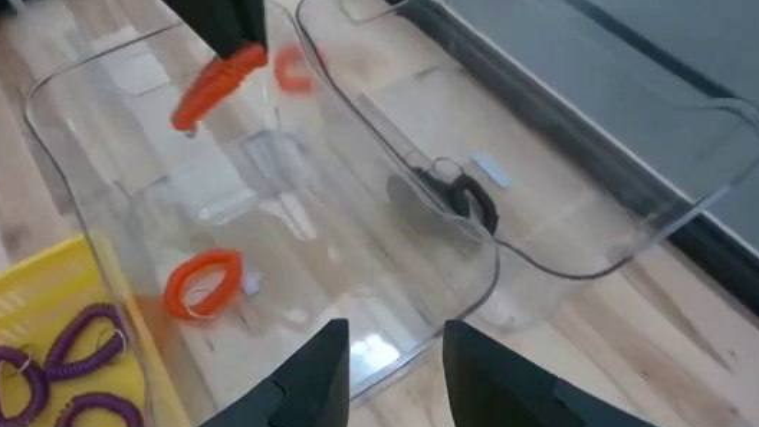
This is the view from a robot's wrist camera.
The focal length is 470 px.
### Which direction along each gripper axis, and how far, to get the fingertips on the purple coil near (0, 354)? Answer in cm. Reply in plain English.
Approximately 22.8 cm to the left, 10.0 cm down and 14.9 cm forward.

### how far r the fingers from the yellow tray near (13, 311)
Answer in cm. Tell me briefly.
28.1 cm.

